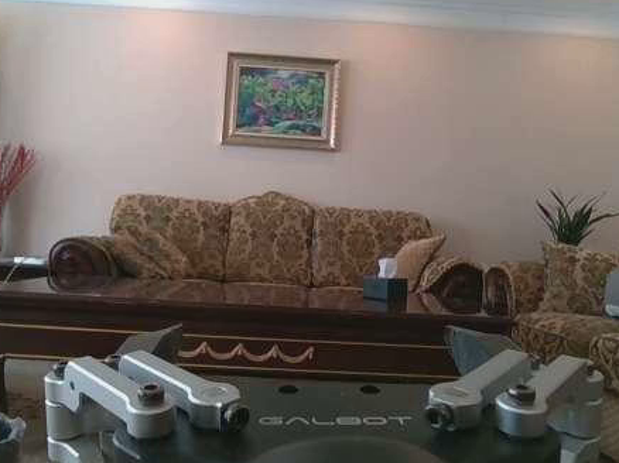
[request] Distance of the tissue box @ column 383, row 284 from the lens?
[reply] From where the picture was taken, the tissue box @ column 383, row 284 is about 1.97 meters away.
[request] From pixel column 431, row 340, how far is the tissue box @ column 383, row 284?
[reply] From pixel column 431, row 340 to the tissue box @ column 383, row 284 it is 0.35 meters.
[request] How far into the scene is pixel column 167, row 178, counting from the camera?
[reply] Measured from the camera, pixel column 167, row 178 is 3.59 meters away.
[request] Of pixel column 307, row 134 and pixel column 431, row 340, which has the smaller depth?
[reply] For pixel column 307, row 134 versus pixel column 431, row 340, closer to the camera is pixel column 431, row 340.
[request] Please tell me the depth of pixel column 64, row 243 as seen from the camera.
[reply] Pixel column 64, row 243 lies at roughly 2.65 meters from the camera.
